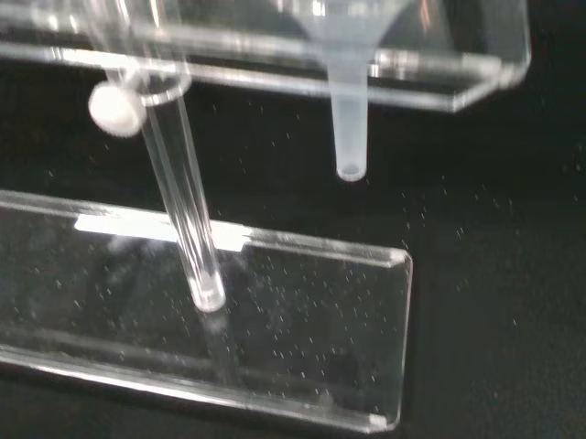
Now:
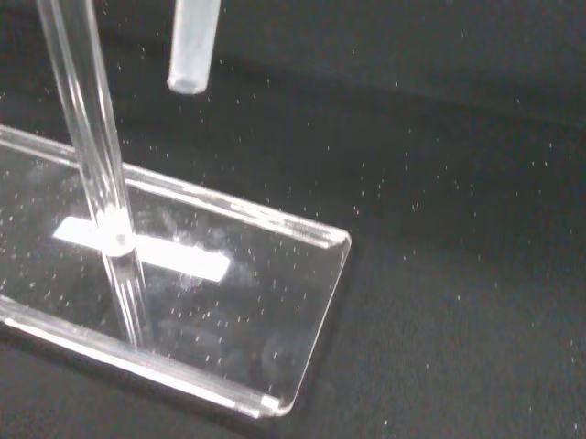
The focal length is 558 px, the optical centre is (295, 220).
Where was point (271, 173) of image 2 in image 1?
[324, 202]
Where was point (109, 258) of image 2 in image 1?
[206, 313]
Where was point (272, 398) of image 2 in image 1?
[379, 416]
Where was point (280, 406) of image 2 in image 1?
[388, 422]
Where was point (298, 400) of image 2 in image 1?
[402, 414]
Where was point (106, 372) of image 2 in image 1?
[233, 418]
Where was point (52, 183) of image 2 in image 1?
[136, 250]
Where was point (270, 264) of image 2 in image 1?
[346, 294]
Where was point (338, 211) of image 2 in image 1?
[393, 230]
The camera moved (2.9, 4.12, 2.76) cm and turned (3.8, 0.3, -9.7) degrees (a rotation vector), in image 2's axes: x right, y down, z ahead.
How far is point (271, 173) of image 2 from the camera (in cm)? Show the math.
In image 1: (324, 202)
Lens distortion: small
Corrected for the turn = (324, 202) rotated by (-3.8, -0.3, 9.7) degrees = (321, 244)
Disparity in y = 244 − 173 = 71 px
Pixels from centre = 244 − 220 = 24 px
Depth = (focal length × move down − pixels from centre × move ahead) / disparity = (558 × 4.12 − 24 × 2.76) / 71 = (2298.96 − 66.24) / 71 = 2232.72 / 71 = 31.4 cm
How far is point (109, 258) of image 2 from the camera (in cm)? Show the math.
In image 1: (206, 313)
Lens distortion: small
Corrected for the turn = (206, 313) rotated by (-3.8, -0.3, 9.7) degrees = (184, 335)
Disparity in y = 335 − 258 = 77 px
Pixels from centre = 335 − 220 = 115 px
Depth = (focal length × move down − pixels from centre × move ahead) / disparity = (558 × 4.12 − 115 × 2.76) / 77 = (2298.96 − 317.4) / 77 = 1981.56 / 77 = 25.7 cm
